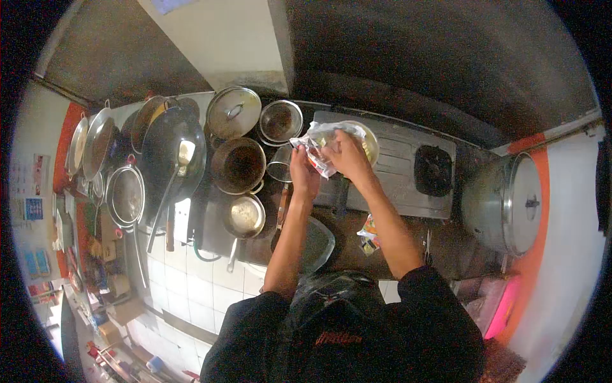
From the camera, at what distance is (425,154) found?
2.477 feet

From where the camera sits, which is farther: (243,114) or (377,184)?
(243,114)

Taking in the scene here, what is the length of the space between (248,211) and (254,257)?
0.706ft

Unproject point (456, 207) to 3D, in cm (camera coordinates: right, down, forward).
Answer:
(72.3, 10.5, 78.2)

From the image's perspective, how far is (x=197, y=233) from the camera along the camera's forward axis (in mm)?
836

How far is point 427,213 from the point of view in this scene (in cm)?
76.6

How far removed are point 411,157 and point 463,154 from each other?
0.340 metres

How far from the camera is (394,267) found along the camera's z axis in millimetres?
393

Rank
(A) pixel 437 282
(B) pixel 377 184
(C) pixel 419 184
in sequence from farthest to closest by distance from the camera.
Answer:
(A) pixel 437 282 > (C) pixel 419 184 > (B) pixel 377 184

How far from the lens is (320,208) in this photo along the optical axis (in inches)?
31.04

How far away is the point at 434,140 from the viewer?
0.748 metres

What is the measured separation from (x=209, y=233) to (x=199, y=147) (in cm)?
40.4

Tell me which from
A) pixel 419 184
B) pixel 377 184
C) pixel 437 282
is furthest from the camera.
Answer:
pixel 437 282

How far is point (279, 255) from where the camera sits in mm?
426

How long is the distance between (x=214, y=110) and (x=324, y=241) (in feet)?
2.490

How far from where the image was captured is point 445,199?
0.768m

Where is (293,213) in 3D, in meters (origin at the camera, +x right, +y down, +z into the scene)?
(-0.041, 0.061, 0.451)

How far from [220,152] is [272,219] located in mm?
379

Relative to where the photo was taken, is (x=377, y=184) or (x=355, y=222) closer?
(x=377, y=184)

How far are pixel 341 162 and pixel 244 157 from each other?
20.76 inches

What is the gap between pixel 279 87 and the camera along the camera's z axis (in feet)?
2.564

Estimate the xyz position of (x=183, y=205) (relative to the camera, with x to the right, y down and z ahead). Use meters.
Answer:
(-0.601, 0.090, 0.780)
